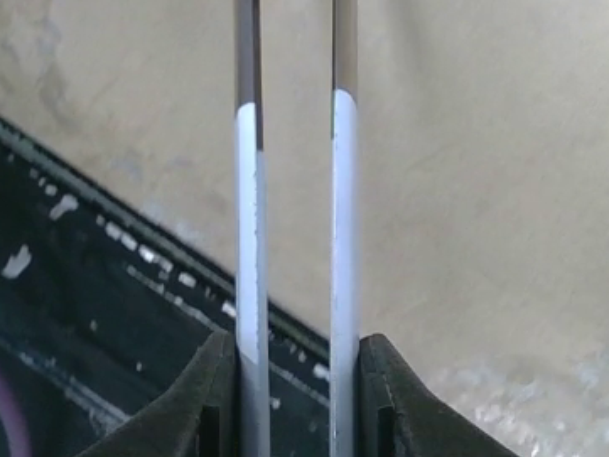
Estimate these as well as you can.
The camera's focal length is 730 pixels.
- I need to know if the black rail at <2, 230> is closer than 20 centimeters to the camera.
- no
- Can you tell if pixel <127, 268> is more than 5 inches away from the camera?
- yes
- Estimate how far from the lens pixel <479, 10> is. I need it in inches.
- about 8.9 inches
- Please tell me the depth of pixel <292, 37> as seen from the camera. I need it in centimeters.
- about 23.9 centimeters
